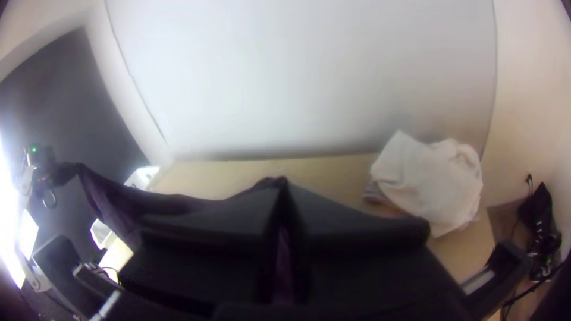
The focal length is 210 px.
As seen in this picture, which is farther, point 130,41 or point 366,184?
point 130,41

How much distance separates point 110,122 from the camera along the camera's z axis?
1297mm

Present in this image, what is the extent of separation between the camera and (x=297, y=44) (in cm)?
65.0

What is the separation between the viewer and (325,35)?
0.600 metres

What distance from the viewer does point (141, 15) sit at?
0.747m

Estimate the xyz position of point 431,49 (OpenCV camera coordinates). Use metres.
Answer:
(0.475, -0.283, 0.498)

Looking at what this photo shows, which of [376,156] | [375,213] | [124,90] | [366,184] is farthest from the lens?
[124,90]

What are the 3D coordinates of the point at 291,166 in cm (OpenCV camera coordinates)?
(1.7, 9.7, 66.0)

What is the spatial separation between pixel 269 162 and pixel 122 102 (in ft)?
4.795

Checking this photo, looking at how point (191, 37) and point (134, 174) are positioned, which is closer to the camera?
point (191, 37)

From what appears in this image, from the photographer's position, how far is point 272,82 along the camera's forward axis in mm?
767

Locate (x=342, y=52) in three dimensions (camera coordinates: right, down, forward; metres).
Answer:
(0.187, -0.275, 0.615)

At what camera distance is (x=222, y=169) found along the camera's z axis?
2.501 ft

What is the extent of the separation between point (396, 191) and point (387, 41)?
457 millimetres

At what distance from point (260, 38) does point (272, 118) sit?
0.336 metres

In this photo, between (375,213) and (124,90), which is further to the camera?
(124,90)

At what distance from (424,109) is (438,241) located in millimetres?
501

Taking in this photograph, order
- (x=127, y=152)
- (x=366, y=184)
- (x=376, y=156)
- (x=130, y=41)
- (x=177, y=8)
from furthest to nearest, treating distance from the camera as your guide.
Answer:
(x=127, y=152) → (x=130, y=41) → (x=177, y=8) → (x=376, y=156) → (x=366, y=184)

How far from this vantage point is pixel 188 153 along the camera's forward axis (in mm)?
1260

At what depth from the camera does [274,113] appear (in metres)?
0.847

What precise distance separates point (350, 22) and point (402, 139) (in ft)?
1.273

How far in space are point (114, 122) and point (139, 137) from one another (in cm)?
29.9

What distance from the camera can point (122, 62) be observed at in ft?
3.297
